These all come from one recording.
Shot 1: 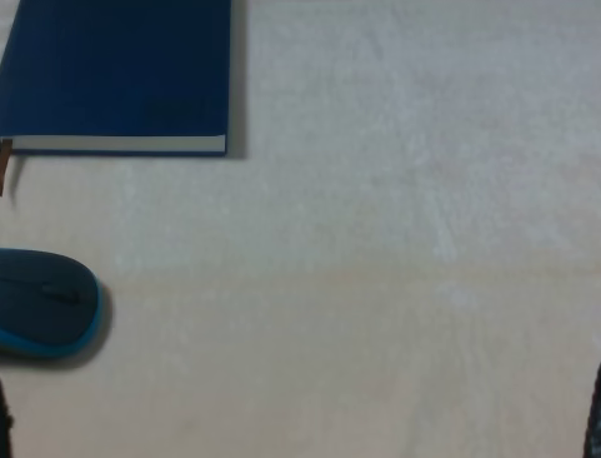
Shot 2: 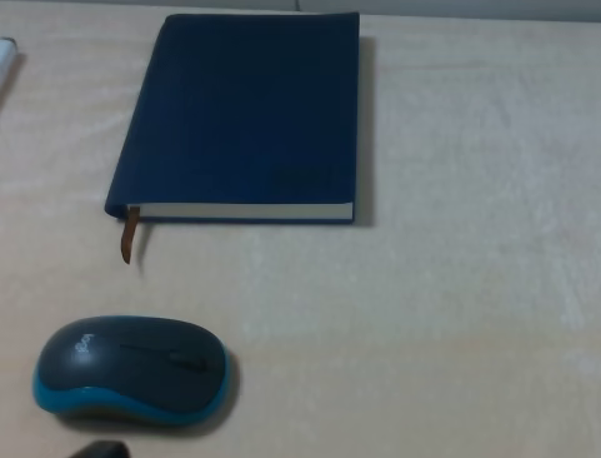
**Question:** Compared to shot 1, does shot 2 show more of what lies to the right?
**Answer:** no

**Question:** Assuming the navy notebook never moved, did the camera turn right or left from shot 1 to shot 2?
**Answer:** left

